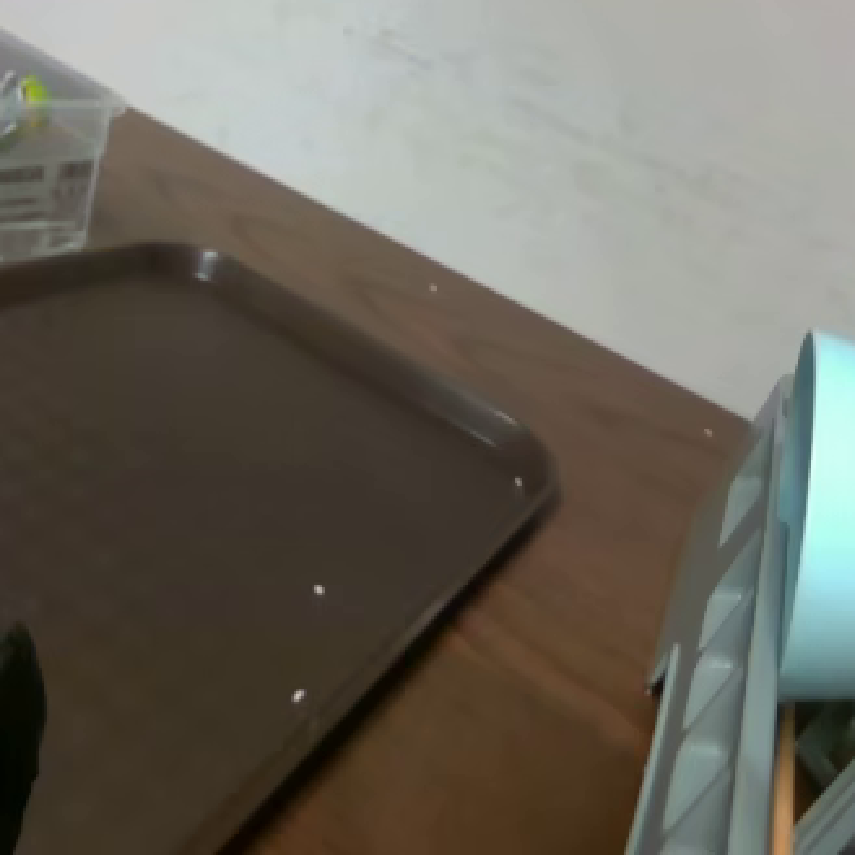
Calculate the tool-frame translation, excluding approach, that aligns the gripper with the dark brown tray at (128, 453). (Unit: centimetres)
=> left: 15.8, then down: 11.2
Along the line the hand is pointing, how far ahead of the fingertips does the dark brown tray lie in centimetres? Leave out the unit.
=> 25.4
